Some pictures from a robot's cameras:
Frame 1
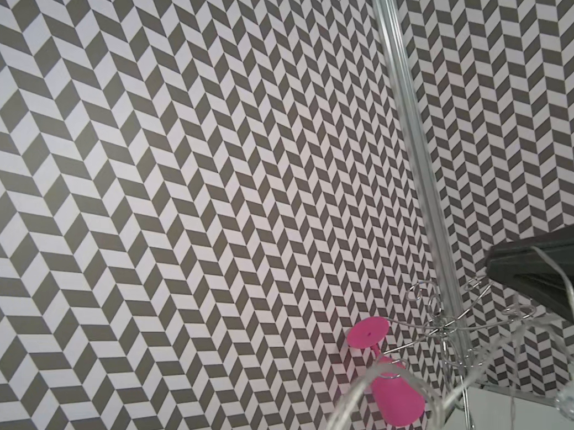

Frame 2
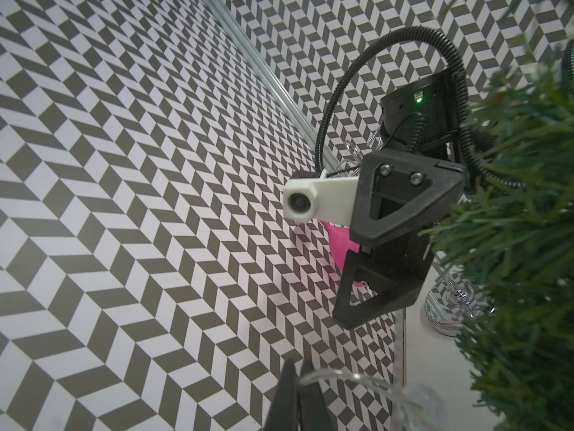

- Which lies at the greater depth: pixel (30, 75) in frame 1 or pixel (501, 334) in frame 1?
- Pixel (501, 334) in frame 1 sits farther back.
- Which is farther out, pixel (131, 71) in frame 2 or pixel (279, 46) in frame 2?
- Pixel (279, 46) in frame 2 is the farther one.
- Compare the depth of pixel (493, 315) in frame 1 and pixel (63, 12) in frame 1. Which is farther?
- Pixel (493, 315) in frame 1 is the more distant one.
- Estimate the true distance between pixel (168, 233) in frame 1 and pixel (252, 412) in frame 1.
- That's roughly 28.0 centimetres.
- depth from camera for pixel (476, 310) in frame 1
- It's 85.0 centimetres away.
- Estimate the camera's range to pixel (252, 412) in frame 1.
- Close to 53.1 centimetres.
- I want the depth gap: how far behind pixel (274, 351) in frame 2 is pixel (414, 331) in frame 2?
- Pixel (414, 331) in frame 2 sits 18.2 centimetres further back.
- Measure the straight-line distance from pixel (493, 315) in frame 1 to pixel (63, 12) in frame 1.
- That's roughly 91.0 centimetres.
